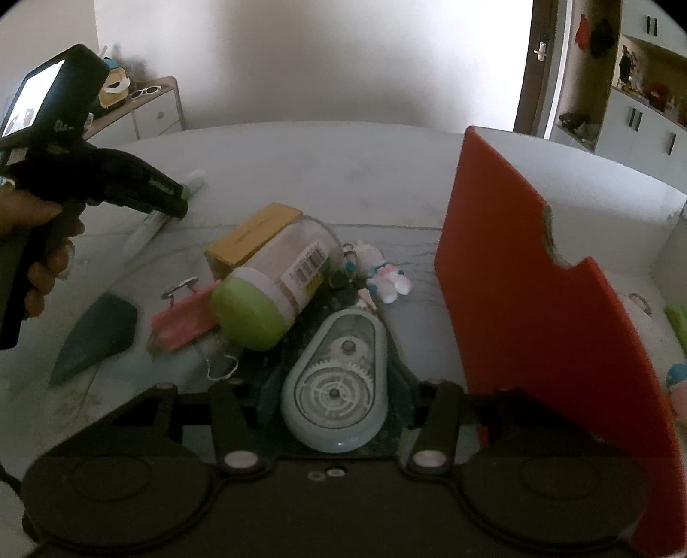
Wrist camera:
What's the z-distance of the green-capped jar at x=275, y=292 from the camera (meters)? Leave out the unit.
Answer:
0.159
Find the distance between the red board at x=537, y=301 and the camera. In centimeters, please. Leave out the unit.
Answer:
10.3
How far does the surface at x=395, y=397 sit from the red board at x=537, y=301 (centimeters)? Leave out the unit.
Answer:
6.5
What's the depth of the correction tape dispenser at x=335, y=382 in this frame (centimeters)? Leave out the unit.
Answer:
11.7
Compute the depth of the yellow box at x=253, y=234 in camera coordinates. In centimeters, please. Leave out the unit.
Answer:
20.2
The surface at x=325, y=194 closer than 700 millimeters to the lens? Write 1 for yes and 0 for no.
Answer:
1
